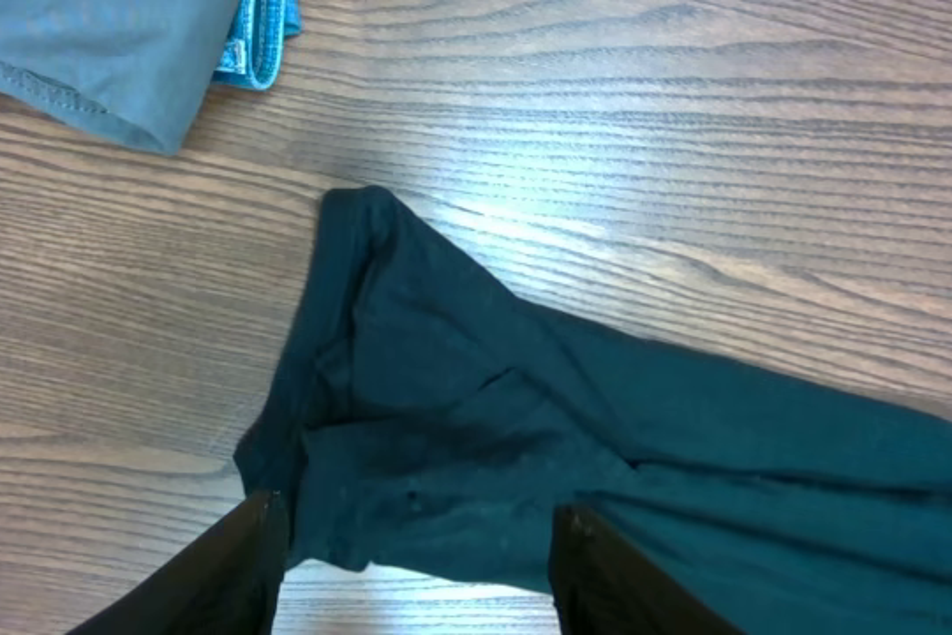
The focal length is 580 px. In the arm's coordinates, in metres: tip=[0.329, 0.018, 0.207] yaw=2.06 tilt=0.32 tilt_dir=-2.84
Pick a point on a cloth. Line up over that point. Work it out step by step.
Cloth: pixel (469, 411)
Going straight down, the gripper lands at: (397, 329)
Error right in the image ≈ 0.040 m
Error up in the image ≈ -0.045 m
Image right, in the arm's axes = (cos(yaw), sin(yaw)) = (cos(2.06), sin(2.06)) = (-0.470, 0.883)
Image up, in the arm's axes = (-sin(yaw), cos(yaw)) = (-0.883, -0.470)
Move = error right × image right + error up × image up = 0.040 × (-0.470, 0.883) + (-0.045) × (-0.883, -0.470) = (0.021, 0.056) m
Goal = tip + move = (0.329, 0.018) + (0.021, 0.056) = (0.350, 0.074) m
Distance to move = √(0.021² + 0.056²) = 0.060 m
Lined up before moving (within 0.02 m)? 0.060 ≥ 0.02, so no
